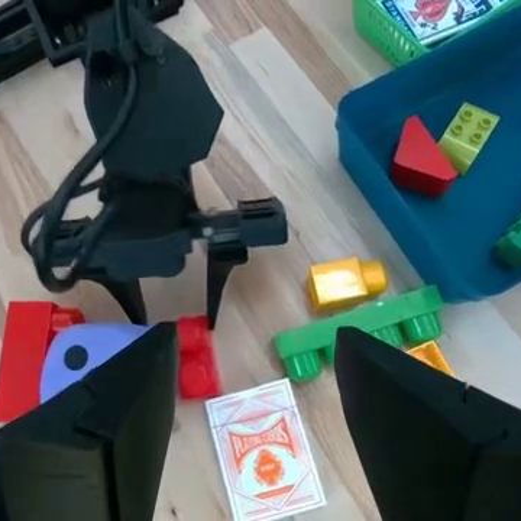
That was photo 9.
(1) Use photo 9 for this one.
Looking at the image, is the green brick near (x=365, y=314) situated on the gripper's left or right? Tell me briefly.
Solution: Right, that's it.
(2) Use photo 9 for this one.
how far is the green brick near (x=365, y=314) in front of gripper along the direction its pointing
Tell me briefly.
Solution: Roughly 21.9 centimetres ahead of the tips.
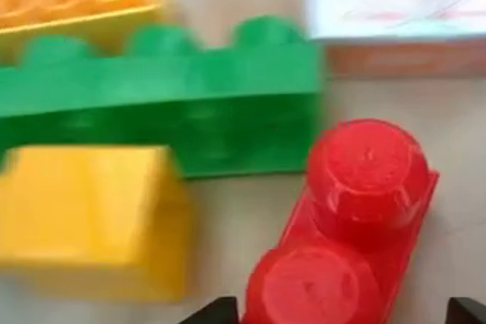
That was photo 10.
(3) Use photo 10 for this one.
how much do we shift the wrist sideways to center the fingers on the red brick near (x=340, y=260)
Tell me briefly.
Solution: Approximately 0.3 centimetres left.
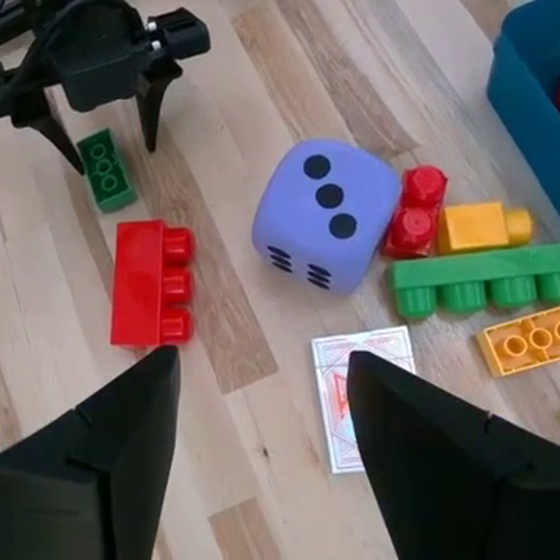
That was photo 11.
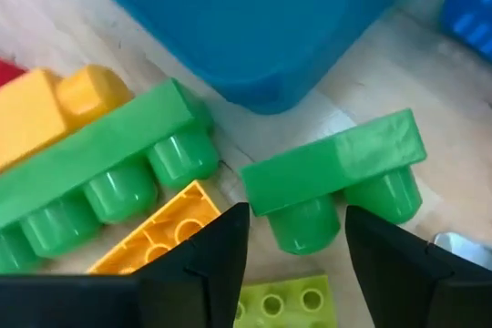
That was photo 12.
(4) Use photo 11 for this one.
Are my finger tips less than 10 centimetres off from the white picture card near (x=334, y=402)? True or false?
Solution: false
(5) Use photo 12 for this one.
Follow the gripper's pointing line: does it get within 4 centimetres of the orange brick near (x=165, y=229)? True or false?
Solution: false
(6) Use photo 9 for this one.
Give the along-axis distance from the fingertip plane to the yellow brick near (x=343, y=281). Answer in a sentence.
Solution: I'd say 23.6 centimetres.
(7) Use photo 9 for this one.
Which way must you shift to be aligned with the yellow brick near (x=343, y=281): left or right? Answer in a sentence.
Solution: The answer is right.
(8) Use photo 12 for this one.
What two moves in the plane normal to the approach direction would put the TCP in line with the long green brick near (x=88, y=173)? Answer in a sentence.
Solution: Shift it 8.2 centimetres left and 1.2 centimetres up.
